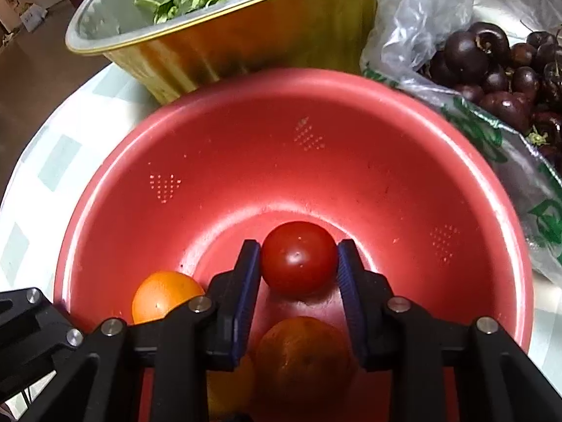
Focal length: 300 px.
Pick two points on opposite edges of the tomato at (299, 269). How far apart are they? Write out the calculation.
Physical size: about 3.5 cm
Edge pixels: (299, 221), (299, 300)
Apparent size = 300 - 221 = 79 px
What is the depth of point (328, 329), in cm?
10.8
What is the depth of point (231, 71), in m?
0.137
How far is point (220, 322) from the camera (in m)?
0.076
